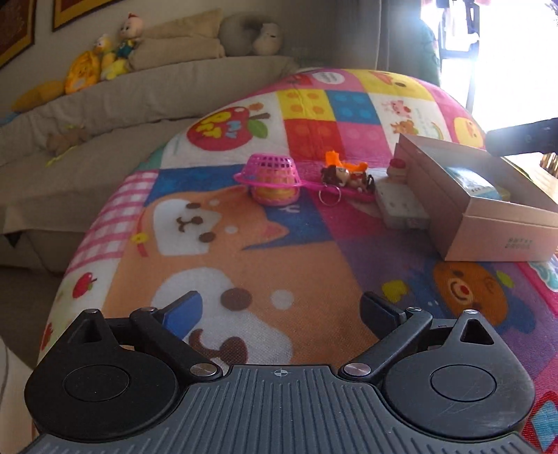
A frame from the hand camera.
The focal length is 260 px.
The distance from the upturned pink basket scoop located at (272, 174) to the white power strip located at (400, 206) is 14.0 cm.
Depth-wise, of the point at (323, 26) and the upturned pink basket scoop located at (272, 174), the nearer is the upturned pink basket scoop located at (272, 174).
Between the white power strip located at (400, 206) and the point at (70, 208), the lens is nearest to the white power strip located at (400, 206).
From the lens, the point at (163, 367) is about 5.8 cm away.
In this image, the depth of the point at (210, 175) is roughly 35.1 cm.
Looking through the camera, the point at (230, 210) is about 27.7 cm away.
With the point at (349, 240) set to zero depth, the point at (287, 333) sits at -8.0 cm.
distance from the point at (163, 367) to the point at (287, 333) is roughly 11.0 cm
